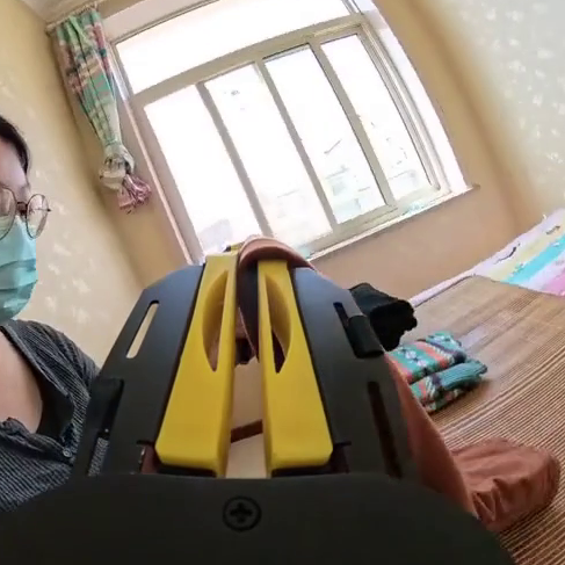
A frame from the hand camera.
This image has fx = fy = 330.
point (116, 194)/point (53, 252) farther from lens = point (116, 194)
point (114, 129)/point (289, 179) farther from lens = point (289, 179)
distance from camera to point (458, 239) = 5.5 ft
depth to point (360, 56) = 5.7 ft
